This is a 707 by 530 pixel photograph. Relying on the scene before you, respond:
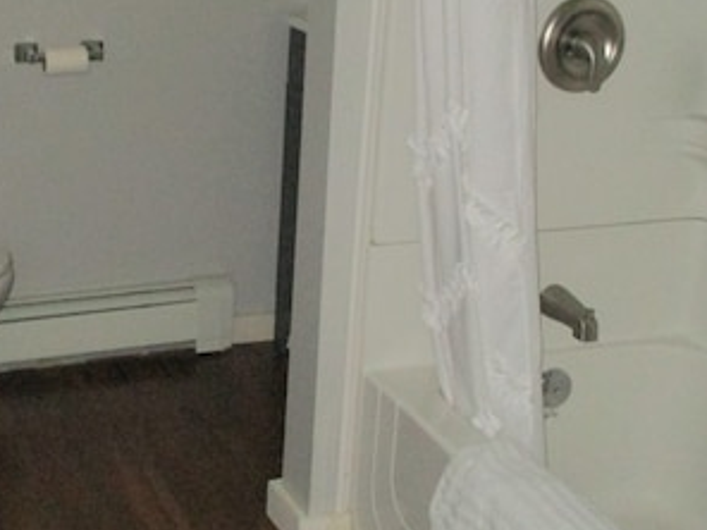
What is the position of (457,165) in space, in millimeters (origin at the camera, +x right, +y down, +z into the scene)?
(163, -158, 1879)

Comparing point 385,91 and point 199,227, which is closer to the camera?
point 385,91

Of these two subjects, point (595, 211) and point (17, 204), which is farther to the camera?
point (17, 204)

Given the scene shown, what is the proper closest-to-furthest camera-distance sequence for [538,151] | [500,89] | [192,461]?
[500,89]
[538,151]
[192,461]

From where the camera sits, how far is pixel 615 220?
228 centimetres

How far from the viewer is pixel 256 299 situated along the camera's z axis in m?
3.18

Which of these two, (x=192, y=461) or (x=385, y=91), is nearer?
(x=385, y=91)

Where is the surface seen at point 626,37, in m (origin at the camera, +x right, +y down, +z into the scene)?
(0.50, -0.42, 2.17)

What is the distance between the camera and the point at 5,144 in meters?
2.75

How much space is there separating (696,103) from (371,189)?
68cm

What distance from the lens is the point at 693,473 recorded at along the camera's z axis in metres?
2.39

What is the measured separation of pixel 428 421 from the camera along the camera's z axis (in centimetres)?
200

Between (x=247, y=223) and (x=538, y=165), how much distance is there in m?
1.12

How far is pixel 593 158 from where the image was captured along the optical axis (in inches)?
87.4

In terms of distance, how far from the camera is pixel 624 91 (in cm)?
220

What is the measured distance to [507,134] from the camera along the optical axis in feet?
6.02

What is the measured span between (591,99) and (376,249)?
0.48m

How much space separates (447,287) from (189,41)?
1.21 metres

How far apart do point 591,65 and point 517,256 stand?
43 cm

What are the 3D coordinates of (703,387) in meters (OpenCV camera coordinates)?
(0.68, 0.24, 2.37)

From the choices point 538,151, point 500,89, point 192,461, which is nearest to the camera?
point 500,89

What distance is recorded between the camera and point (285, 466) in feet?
7.79

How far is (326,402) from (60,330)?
961 mm
